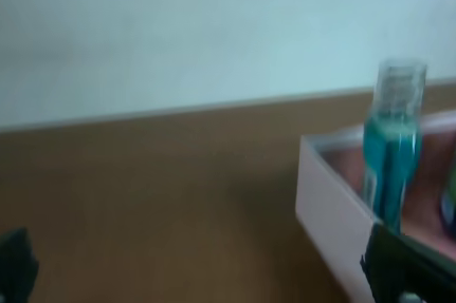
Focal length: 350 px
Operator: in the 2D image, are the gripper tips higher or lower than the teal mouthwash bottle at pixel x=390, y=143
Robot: lower
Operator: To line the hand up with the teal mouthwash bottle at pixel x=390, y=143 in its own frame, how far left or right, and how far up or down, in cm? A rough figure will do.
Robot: 14 centimeters right, then 5 centimeters down
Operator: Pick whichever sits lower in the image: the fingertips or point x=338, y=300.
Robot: point x=338, y=300
